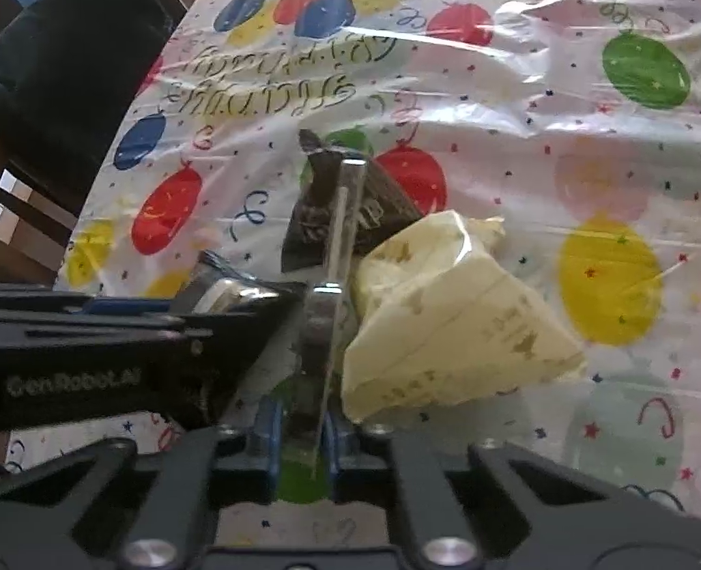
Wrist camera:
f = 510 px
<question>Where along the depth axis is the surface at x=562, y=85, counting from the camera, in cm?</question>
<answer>Estimated at 21.5 cm.</answer>
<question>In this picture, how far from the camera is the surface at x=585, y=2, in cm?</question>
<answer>That's 23.2 cm.</answer>
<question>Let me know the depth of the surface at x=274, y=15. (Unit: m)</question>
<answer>It's 0.314 m away.</answer>
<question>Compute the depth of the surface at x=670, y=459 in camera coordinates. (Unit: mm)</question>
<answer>141 mm or so.</answer>
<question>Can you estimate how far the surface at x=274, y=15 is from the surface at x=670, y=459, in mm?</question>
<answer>Around 339 mm, point to point.</answer>
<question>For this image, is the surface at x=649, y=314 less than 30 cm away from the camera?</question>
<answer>Yes.</answer>
